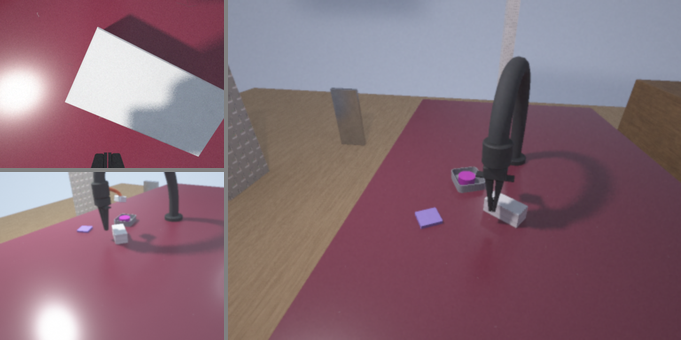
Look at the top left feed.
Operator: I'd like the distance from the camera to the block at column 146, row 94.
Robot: 10.7 centimeters from the camera.
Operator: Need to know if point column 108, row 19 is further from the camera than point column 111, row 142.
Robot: Nope.
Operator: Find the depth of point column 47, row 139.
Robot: 15.9 centimeters.
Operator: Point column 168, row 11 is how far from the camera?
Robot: I'd estimate 13.8 centimeters.
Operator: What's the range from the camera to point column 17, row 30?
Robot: 13.4 centimeters.
